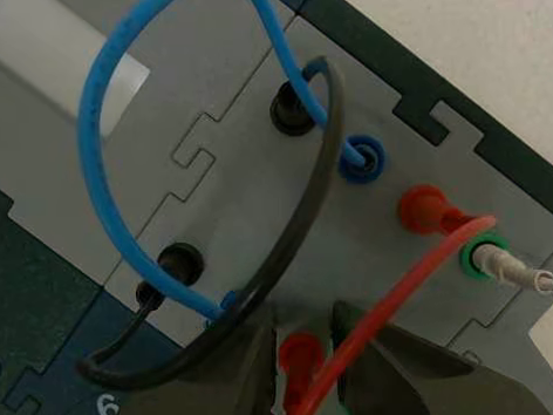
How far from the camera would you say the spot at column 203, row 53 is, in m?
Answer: Around 0.141 metres.
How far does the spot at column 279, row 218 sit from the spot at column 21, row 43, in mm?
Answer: Around 89 millimetres.
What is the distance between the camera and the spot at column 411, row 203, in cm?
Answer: Around 13.8 centimetres.
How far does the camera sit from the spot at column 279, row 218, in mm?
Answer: Around 144 millimetres.
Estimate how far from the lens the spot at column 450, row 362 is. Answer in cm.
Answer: Around 7.8 centimetres.
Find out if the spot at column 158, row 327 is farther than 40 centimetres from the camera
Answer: No.
